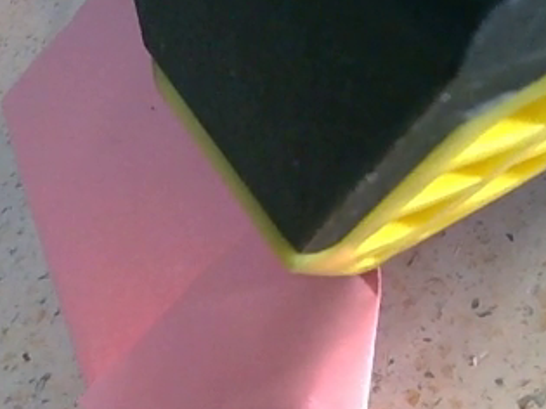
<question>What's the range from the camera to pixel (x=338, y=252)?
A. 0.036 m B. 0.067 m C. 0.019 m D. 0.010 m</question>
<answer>B.</answer>
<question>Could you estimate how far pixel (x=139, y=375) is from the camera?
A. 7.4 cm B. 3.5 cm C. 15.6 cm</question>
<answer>C.</answer>
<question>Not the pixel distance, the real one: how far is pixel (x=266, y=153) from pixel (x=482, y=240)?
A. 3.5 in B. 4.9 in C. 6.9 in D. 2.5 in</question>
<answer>A.</answer>
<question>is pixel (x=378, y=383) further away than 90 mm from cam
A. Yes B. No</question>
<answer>A.</answer>
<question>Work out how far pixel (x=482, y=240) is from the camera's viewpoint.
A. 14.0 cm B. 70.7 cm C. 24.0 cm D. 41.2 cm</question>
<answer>A.</answer>
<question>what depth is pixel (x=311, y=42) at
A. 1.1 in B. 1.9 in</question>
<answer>B.</answer>
